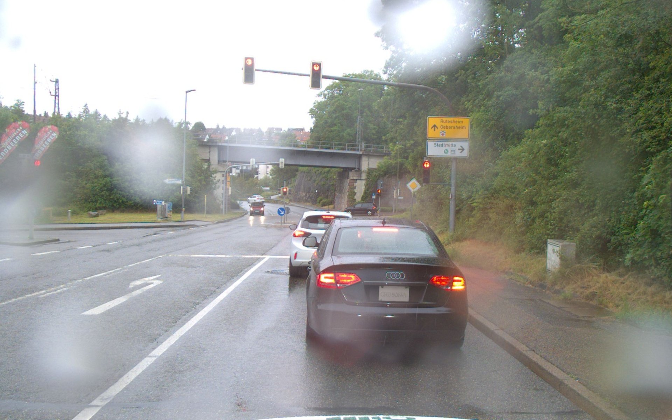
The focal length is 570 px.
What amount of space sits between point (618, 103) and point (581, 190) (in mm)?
2005

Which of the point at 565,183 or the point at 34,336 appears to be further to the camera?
the point at 565,183

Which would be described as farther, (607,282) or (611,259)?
(611,259)

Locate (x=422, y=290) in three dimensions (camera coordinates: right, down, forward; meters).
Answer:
(0.79, 0.78, 5.53)

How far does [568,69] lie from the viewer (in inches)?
524

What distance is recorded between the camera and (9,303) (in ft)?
28.8

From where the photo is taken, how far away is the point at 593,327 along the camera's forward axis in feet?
24.2

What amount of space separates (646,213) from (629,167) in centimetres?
108

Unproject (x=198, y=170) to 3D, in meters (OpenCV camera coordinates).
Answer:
(-16.52, -3.97, 65.54)

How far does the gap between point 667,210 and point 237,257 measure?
38.8 feet

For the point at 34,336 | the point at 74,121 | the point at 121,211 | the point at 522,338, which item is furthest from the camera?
the point at 74,121

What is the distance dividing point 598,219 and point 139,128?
67294 mm

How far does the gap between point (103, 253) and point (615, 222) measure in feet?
48.5

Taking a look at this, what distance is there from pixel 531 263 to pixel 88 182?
5462cm

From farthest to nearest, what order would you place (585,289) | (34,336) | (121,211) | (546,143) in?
(121,211) > (546,143) > (585,289) > (34,336)

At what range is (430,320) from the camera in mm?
5547

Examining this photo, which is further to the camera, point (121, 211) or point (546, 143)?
point (121, 211)

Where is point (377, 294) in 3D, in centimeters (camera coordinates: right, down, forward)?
(36, 82, 557)

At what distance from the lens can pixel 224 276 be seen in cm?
1219

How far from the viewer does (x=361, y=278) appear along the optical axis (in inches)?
217

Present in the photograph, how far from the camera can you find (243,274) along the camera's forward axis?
12.7 meters

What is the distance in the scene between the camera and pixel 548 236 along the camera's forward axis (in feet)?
42.6

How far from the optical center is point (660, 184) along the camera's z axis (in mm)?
8846
